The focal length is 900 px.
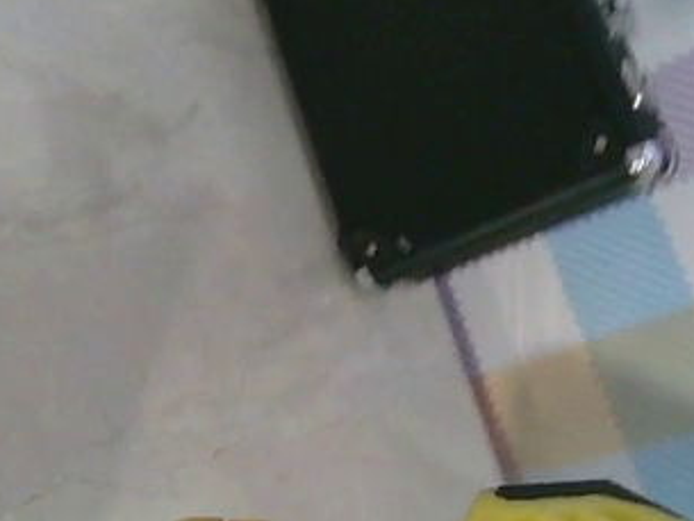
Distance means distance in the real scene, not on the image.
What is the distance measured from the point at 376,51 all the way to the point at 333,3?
0.052 m

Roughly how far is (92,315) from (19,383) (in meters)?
0.058

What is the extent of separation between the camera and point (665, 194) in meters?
0.710

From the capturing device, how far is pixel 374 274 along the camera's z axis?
0.607 metres

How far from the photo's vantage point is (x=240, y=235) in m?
0.539

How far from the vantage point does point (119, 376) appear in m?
0.416

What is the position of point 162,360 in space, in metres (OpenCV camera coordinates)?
(-0.093, 0.051, 0.444)

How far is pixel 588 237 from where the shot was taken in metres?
0.739

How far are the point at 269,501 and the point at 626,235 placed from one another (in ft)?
1.268

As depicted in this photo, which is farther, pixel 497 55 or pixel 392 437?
pixel 392 437

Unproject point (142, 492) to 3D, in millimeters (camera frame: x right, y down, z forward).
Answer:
(-93, 106, 402)

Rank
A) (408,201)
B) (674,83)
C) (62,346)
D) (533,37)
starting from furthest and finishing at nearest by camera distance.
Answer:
1. (674,83)
2. (408,201)
3. (533,37)
4. (62,346)

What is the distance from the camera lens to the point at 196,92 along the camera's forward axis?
0.560 metres

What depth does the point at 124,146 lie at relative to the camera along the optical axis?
0.481 metres

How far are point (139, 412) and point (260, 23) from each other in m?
0.352

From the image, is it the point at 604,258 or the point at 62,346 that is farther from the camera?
the point at 604,258

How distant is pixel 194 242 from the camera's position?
501mm

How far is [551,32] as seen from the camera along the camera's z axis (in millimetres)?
540

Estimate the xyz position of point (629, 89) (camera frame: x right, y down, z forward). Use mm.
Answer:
(156, -96, 524)

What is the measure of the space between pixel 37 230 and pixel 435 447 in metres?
0.341

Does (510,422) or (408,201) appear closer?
(408,201)

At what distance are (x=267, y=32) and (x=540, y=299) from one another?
30.9cm

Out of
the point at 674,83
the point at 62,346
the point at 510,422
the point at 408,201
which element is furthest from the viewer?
the point at 510,422
